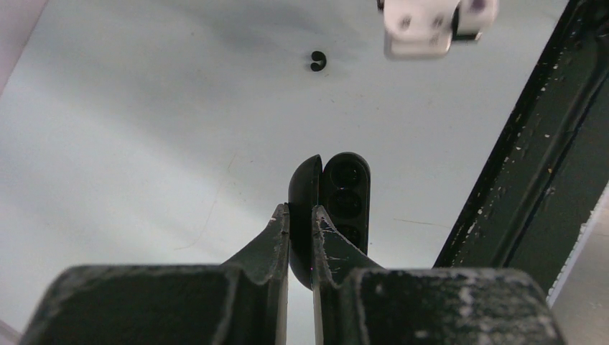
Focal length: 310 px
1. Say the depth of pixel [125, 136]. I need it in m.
0.465 meters
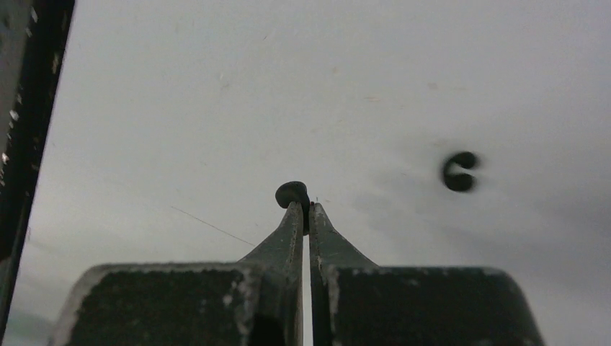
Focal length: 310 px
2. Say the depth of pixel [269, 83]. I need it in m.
0.196 meters
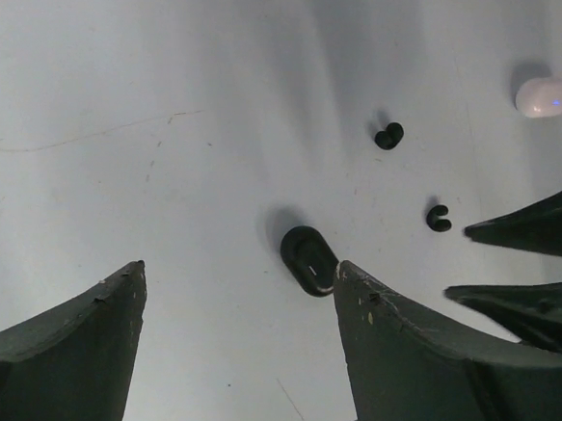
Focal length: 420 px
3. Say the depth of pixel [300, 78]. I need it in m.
0.351 meters
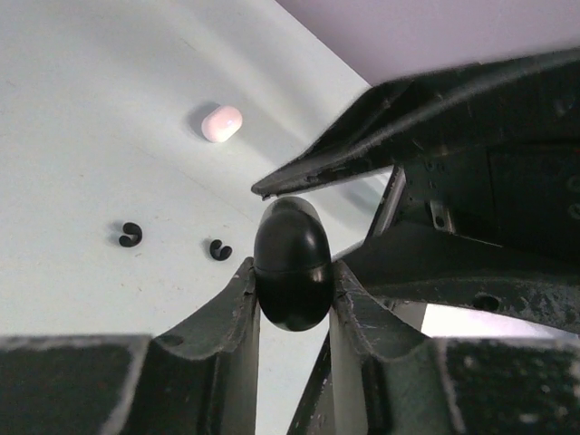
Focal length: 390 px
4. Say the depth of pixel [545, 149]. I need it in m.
0.127 meters
